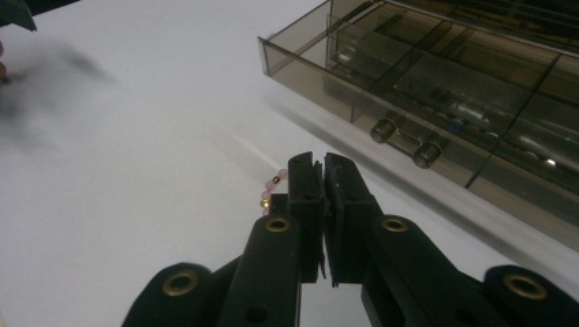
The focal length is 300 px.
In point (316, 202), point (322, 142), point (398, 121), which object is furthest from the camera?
point (322, 142)

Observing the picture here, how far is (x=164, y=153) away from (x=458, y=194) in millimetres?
244

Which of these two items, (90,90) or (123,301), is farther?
(90,90)

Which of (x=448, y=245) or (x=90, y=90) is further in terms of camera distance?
(x=90, y=90)

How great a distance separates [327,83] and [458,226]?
0.14 m

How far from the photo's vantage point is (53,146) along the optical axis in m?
0.27

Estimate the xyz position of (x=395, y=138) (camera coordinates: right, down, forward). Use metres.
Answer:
(0.055, -0.013, 0.153)

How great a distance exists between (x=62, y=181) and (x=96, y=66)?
0.17 metres

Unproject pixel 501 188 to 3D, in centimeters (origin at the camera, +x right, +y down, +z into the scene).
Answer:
(9.7, 1.2, 13.4)

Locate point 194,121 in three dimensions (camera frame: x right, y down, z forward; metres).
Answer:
(-0.091, -0.040, 0.285)

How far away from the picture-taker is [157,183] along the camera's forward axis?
0.24 meters

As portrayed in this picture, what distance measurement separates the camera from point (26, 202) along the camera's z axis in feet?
0.78

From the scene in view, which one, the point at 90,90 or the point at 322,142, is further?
the point at 90,90

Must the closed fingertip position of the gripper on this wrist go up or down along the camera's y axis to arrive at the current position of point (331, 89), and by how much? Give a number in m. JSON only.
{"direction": "up", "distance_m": 0.050}

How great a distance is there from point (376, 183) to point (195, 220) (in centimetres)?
14.1

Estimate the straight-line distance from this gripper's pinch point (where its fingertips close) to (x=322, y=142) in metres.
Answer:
0.15

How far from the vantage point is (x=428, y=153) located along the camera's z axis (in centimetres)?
14.3

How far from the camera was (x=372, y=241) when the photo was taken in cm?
6.9

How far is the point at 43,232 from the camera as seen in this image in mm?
220

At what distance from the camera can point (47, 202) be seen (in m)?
0.23

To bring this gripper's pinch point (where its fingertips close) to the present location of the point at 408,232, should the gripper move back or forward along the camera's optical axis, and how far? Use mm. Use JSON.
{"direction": "back", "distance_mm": 44}

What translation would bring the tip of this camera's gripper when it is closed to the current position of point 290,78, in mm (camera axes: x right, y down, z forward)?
(-8, -63, 84)

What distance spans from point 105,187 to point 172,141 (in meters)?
0.07

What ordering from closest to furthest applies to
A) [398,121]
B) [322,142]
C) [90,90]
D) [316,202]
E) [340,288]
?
[316,202] → [398,121] → [340,288] → [322,142] → [90,90]

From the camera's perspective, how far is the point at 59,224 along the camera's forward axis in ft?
0.73

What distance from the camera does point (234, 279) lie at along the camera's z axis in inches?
2.14
